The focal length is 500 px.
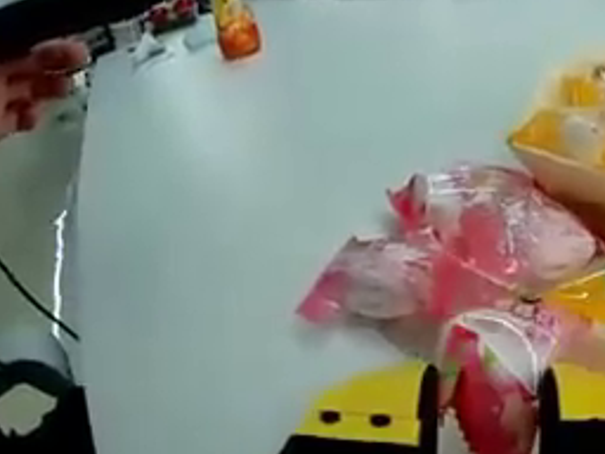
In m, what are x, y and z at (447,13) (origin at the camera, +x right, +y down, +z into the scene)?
(0.191, -0.294, 0.618)

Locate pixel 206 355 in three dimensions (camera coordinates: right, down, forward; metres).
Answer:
(-0.044, 0.055, 0.210)

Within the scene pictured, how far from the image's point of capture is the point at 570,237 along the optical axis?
15.9cm

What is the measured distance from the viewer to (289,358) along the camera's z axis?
7.60 inches

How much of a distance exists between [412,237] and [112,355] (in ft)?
0.515

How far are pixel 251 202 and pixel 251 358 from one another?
0.439 feet

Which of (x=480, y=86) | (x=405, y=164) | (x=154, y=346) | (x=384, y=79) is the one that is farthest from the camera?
(x=384, y=79)

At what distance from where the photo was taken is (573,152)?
0.177 m

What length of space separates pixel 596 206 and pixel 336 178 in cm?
16.5

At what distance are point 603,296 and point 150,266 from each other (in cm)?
24.0

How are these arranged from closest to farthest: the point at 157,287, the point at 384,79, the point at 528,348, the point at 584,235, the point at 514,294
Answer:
the point at 528,348 < the point at 514,294 < the point at 584,235 < the point at 157,287 < the point at 384,79

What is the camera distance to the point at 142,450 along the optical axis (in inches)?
6.90

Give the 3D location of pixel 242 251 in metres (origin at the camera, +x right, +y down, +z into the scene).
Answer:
(-0.033, 0.014, 0.270)

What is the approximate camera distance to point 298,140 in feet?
1.235

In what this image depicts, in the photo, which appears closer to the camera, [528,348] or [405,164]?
[528,348]

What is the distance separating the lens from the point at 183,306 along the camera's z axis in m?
0.245

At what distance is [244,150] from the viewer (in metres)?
0.396

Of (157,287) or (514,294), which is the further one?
(157,287)

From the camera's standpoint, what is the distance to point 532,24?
470 millimetres

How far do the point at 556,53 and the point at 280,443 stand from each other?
385mm

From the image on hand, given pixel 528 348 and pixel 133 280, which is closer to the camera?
pixel 528 348

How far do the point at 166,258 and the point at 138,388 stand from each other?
0.098 metres

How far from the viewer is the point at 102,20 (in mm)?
237
